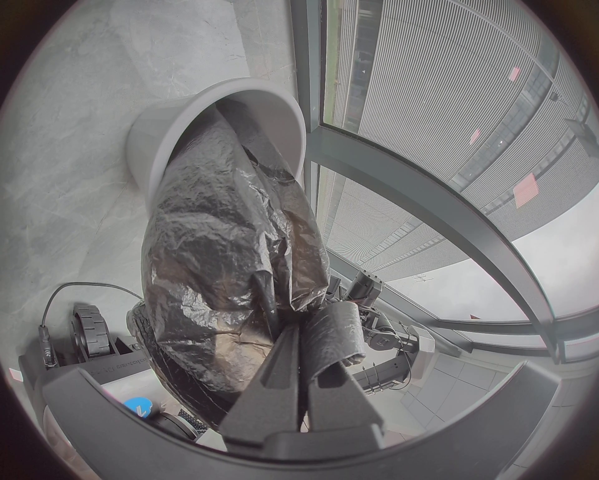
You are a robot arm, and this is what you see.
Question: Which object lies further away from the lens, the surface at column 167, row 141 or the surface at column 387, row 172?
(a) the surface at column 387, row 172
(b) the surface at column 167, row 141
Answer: (a) the surface at column 387, row 172

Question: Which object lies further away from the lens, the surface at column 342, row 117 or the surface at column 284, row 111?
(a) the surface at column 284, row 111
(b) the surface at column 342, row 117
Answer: (b) the surface at column 342, row 117

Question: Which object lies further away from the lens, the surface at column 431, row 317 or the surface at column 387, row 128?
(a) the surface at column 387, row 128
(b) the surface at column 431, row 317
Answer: (b) the surface at column 431, row 317

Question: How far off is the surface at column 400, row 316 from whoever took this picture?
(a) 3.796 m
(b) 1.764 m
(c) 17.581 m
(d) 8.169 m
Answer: (b) 1.764 m

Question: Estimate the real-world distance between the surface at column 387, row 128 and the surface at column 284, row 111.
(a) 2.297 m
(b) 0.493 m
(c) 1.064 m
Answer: (b) 0.493 m

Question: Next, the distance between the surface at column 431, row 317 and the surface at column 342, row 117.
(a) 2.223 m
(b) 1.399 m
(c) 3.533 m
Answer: (a) 2.223 m

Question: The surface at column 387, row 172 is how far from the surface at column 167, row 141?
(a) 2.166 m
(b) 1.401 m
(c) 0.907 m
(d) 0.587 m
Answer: (d) 0.587 m

